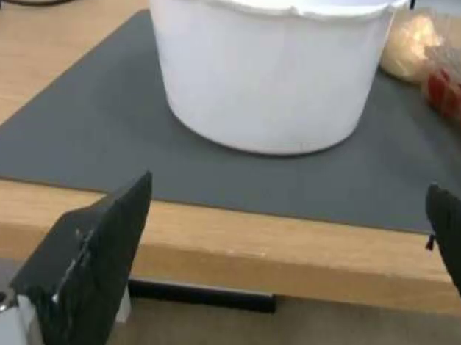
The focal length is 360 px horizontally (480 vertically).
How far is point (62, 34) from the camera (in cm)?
44.4
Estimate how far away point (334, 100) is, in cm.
27.5
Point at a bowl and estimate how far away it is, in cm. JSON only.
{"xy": [268, 53], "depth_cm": 23.9}
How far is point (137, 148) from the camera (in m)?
0.282
